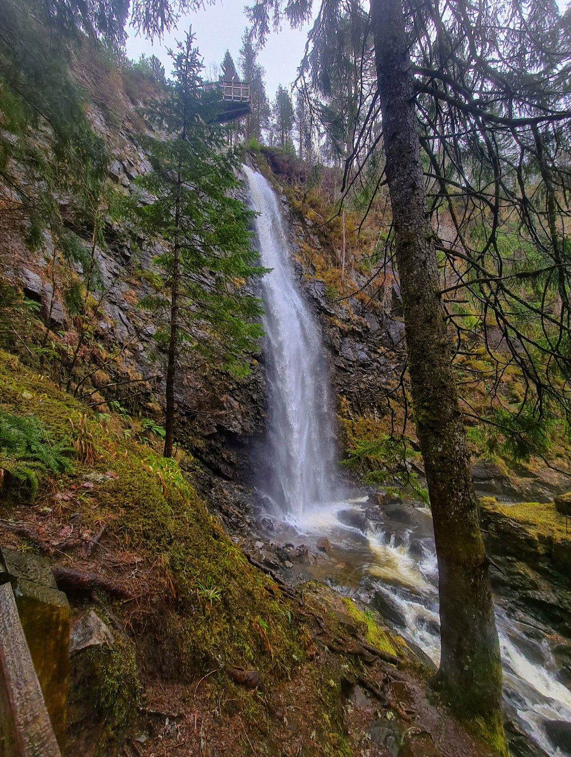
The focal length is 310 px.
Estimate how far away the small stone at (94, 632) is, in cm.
161.8
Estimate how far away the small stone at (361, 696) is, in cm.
282.0
